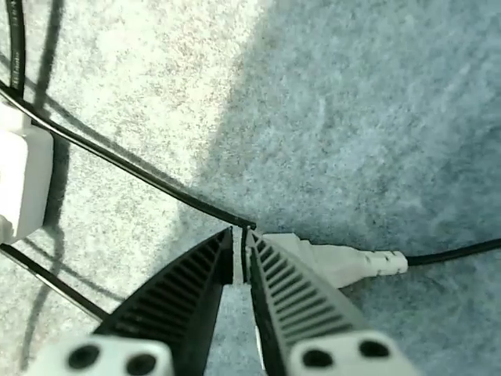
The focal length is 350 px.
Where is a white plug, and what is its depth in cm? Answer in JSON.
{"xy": [27, 145], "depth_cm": 14.0}
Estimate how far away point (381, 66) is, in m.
0.12
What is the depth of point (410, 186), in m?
0.14
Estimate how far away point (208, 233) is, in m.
0.15
